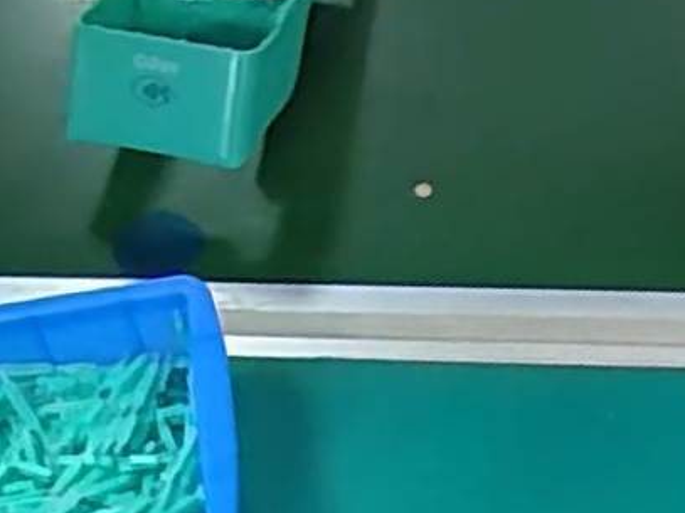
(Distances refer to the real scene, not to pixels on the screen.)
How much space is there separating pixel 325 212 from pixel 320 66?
8.3cm

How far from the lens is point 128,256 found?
0.465 m

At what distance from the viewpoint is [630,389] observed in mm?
398

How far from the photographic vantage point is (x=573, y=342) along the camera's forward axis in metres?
0.412

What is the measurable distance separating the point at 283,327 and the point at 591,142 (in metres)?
0.156

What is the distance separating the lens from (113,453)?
1.244 feet

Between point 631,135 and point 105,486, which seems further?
point 631,135

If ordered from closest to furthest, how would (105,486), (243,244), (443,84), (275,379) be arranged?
(105,486), (275,379), (243,244), (443,84)

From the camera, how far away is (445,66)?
20.38 inches

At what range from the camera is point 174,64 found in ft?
1.499

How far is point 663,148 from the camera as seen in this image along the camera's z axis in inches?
19.01

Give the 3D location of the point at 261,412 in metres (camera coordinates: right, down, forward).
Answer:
(-0.028, 0.054, 0.409)

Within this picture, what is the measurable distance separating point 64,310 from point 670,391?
204mm

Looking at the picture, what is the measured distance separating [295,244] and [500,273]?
8.1cm

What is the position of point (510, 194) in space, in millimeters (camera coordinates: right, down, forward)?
(68, -25, 474)

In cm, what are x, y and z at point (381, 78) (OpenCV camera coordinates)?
(1.7, -7.8, 51.7)

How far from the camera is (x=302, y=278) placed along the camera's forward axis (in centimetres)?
45.3

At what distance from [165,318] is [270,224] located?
9.6cm

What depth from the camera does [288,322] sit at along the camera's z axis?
0.433 metres

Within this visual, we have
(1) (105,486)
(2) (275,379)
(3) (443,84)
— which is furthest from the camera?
(3) (443,84)

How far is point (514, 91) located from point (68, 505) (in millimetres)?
259

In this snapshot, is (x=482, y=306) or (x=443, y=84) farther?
(x=443, y=84)
